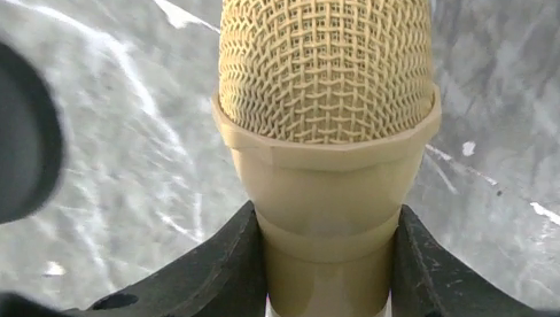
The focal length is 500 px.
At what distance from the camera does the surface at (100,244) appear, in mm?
313 mm from the camera.
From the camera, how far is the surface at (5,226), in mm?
336 mm, roughly.
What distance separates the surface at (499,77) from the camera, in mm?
Its depth is about 214 mm.
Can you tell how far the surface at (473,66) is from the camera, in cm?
Somewhere near 21.7 cm.
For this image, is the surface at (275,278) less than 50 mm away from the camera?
no
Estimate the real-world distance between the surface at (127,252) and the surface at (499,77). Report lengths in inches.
Roughly 9.0 in.
